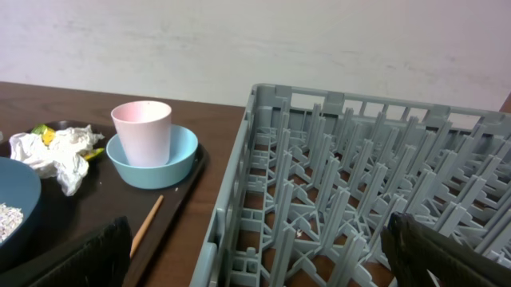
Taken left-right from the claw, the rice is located 26.3 centimetres to the left.
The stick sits 22.9 centimetres from the gripper's fingertips.
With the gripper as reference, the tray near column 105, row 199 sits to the left.
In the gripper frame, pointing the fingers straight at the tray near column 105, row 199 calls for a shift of 18.3 centimetres to the left and 12.5 centimetres down.
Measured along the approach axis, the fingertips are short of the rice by 14.7 centimetres.
